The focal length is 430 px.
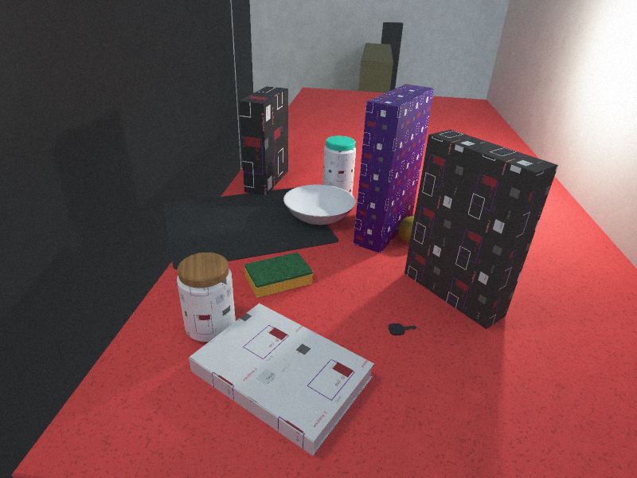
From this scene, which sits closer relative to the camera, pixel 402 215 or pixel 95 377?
pixel 95 377

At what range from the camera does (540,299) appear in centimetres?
75.7

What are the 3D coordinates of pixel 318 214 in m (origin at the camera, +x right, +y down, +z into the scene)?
(0.001, -0.056, 0.987)

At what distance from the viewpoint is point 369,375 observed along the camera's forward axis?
1.924ft

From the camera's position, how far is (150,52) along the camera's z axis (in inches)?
52.82

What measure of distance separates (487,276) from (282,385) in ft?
1.15

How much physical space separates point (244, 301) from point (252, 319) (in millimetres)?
81

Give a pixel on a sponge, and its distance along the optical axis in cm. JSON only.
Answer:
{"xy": [278, 274], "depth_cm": 74.4}

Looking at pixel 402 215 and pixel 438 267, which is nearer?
pixel 438 267

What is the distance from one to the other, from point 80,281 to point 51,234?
0.558 ft

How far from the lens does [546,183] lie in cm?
57.7

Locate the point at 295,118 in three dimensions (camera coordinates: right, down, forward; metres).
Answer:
(-0.092, -0.475, 1.678)

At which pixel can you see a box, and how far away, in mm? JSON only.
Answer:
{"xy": [475, 222], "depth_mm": 644}

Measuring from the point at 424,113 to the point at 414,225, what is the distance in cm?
24.5

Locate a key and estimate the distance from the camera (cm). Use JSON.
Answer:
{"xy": [399, 329], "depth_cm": 67.5}

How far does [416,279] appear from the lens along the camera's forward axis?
0.79 metres

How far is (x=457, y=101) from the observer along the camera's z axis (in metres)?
2.02

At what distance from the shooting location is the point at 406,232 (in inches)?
34.41

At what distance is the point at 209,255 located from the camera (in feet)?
2.06

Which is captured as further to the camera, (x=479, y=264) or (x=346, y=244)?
(x=346, y=244)
